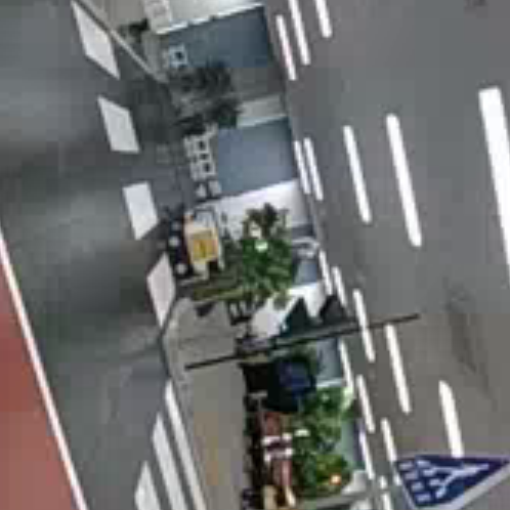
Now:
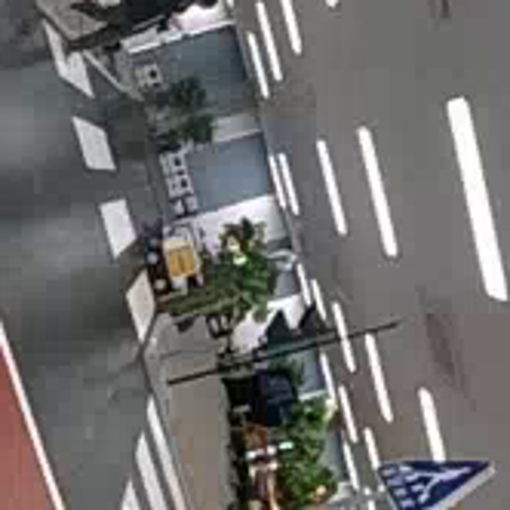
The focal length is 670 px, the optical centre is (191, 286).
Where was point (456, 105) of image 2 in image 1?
[489, 95]
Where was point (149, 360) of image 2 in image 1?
[167, 344]
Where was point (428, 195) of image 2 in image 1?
[456, 185]
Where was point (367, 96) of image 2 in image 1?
[397, 83]
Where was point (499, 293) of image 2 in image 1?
out of view
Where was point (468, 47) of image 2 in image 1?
[503, 35]
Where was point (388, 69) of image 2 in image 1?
[419, 56]
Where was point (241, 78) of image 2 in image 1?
[268, 61]
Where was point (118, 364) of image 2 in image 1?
[137, 346]
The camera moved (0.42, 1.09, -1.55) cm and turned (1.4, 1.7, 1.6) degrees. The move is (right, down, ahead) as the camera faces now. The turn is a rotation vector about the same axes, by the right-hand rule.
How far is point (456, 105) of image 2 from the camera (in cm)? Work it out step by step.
Same point in image 1: (489, 95)
Lens distortion: small
Corrected for the turn = (489, 95) rotated by (-1.4, -1.7, -1.6) degrees = (459, 107)
Disparity in x = 459 - 456 = 3 px, too small to triangulate
Depth by eye ≈ 401.2 cm
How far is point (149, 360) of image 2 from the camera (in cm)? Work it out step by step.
Same point in image 1: (167, 344)
Lens distortion: small
Corrected for the turn = (167, 344) rotated by (-1.4, -1.7, -1.6) degrees = (149, 362)
Disparity in y = 362 - 360 = 2 px, too small to triangulate
Depth by eye ≈ 707.7 cm
